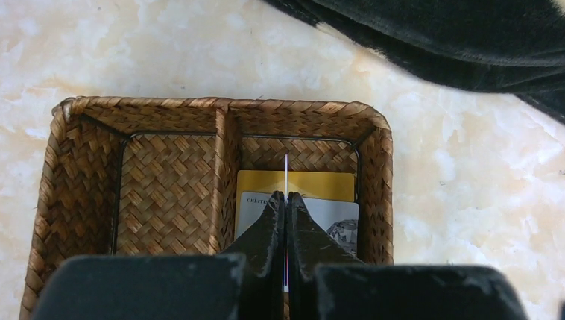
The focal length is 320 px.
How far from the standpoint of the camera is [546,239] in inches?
9.70

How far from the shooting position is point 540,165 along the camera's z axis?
0.841 ft

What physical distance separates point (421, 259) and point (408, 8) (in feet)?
0.582

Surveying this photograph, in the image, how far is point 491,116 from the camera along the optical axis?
263 mm

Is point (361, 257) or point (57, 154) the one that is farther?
point (361, 257)

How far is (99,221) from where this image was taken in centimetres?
22.2

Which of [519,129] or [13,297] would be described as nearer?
[13,297]

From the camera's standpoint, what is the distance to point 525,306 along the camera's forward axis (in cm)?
23.7

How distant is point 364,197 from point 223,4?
0.203 meters

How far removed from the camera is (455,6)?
0.168 meters

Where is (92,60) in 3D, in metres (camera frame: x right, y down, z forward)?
(-0.160, -0.084, 0.270)

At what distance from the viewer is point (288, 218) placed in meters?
0.112

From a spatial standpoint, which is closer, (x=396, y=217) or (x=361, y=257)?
(x=361, y=257)

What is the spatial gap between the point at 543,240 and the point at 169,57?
33.5 centimetres

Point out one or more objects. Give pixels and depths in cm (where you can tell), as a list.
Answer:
- wicker basket (219,106): 18.1 cm
- white card (331,214): 23.0 cm
- yellow card (316,185): 23.3 cm
- thin credit card (286,175)

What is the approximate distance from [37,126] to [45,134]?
1.0 cm

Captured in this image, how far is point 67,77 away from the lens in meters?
0.267

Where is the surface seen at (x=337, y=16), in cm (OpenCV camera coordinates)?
(4.0, -10.6, 23.6)
